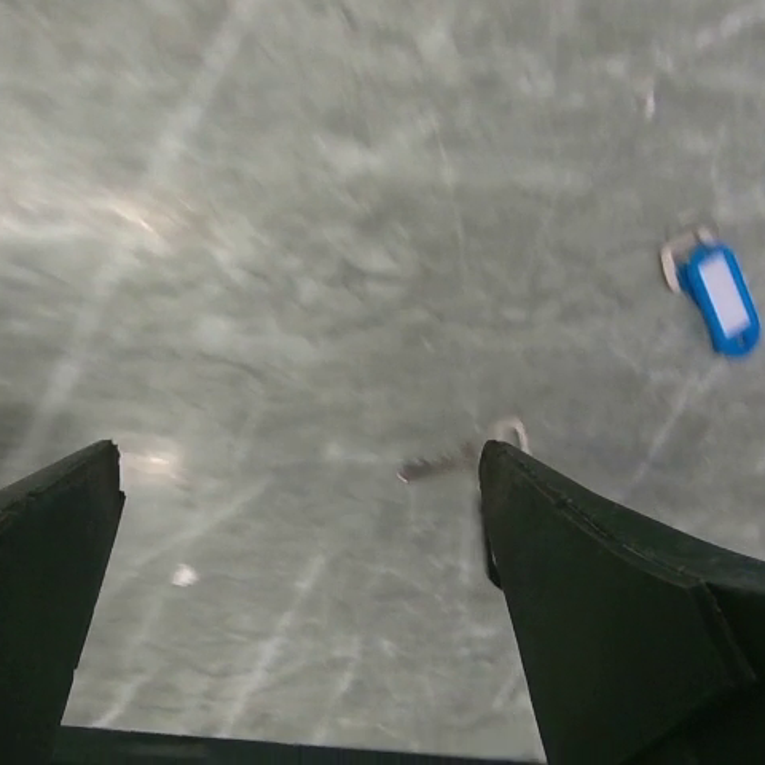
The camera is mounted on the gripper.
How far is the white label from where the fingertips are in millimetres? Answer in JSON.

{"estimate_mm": 196}

